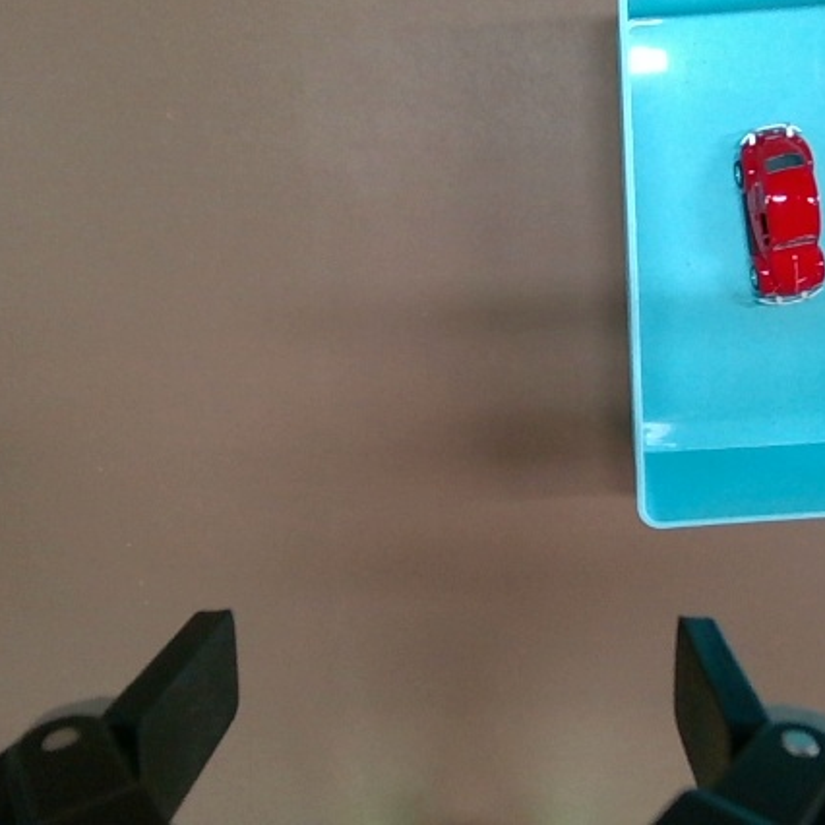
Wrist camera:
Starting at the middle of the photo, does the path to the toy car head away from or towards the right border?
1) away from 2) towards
2) towards
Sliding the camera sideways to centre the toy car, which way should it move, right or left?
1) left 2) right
2) right
